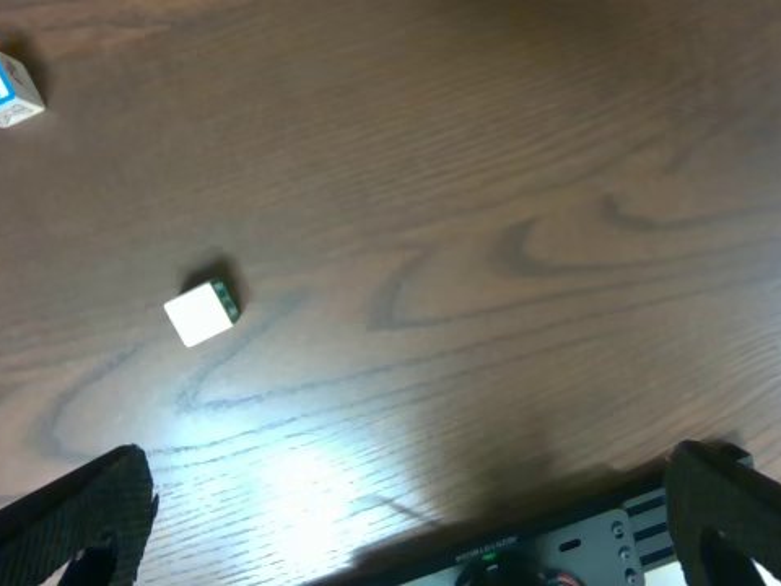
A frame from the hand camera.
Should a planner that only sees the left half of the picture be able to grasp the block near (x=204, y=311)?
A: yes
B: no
A
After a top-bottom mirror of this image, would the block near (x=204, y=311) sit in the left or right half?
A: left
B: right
A
